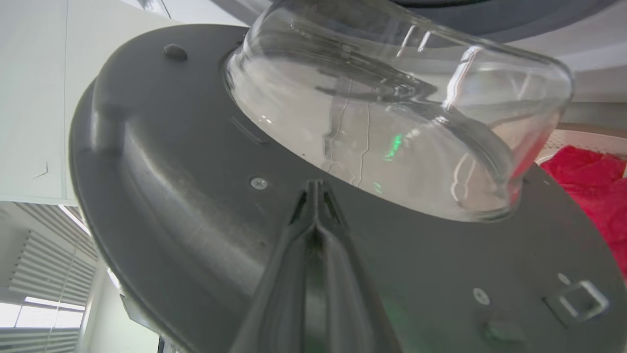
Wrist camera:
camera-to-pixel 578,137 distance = 36.1 cm.
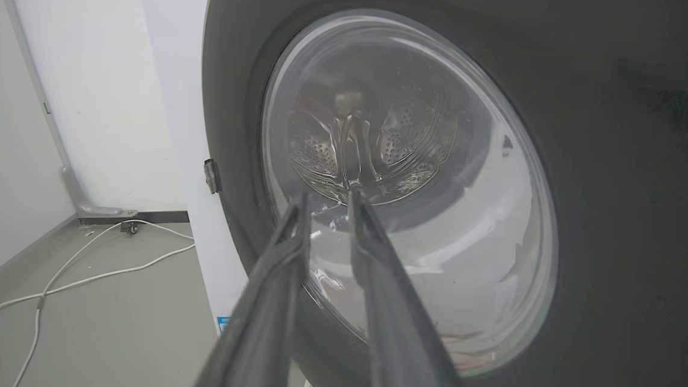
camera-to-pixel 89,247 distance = 98.1 cm.
